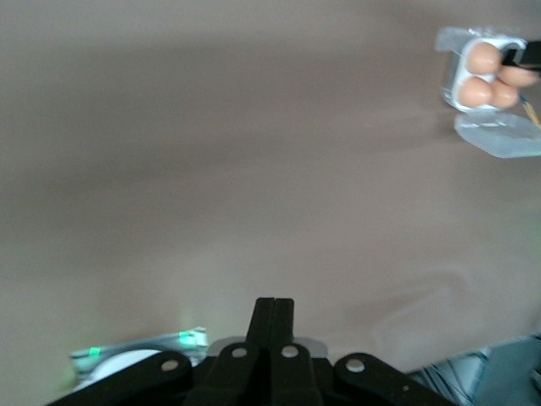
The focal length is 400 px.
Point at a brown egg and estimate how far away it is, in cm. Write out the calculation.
Position in the image: (484, 57)
Endpoints: (467, 58), (501, 58)
Size in pixels = 501 − 467 = 34 px
True size ≈ 4.6 cm
Distance = focal length × true size / size in pixels = 400 × 4.6 / 34 = 54.1 cm
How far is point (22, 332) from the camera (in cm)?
55.8
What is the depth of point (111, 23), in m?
0.410
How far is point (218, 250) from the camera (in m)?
0.589
